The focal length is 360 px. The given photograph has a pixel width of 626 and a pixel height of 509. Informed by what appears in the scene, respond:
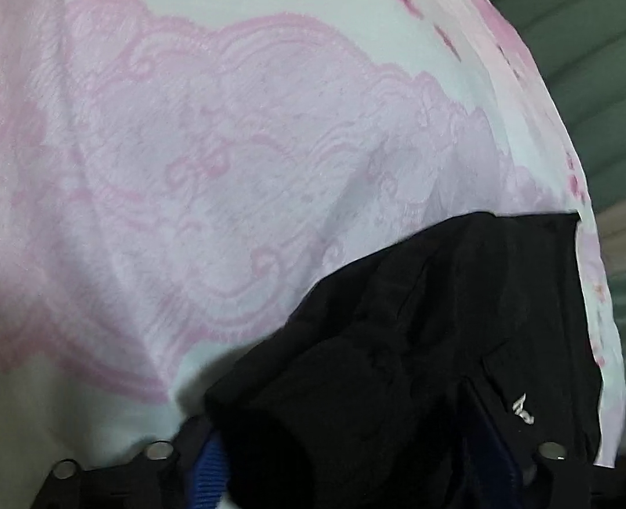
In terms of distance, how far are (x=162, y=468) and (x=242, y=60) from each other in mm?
123

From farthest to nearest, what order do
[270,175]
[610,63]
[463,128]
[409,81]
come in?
[610,63]
[463,128]
[409,81]
[270,175]

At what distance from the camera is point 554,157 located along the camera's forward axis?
15.44 inches

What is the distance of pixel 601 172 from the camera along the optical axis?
1113 millimetres

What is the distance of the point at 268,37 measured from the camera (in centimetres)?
11.8

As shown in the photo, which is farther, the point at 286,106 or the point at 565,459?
the point at 286,106

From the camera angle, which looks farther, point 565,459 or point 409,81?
point 409,81

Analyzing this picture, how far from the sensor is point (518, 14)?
4.053 ft

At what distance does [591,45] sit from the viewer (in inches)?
40.23

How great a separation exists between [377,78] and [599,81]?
162.8 cm

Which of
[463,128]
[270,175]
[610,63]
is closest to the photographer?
[270,175]

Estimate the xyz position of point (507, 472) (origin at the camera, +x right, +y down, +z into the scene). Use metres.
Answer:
(0.044, 0.050, 0.062)

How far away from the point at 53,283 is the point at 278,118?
86 millimetres

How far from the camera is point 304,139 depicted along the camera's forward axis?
4.82 inches

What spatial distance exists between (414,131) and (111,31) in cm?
14.0

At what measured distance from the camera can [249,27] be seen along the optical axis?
0.11 m

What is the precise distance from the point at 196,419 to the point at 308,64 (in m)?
0.13

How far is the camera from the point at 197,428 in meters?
0.08

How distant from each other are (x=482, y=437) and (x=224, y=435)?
71 millimetres

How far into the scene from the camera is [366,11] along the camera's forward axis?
0.16 metres

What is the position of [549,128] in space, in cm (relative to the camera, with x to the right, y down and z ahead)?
(34.1, -19.9, 42.5)

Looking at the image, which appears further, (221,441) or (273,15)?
(273,15)

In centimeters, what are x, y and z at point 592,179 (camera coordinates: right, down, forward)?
(115.6, -35.6, 115.1)
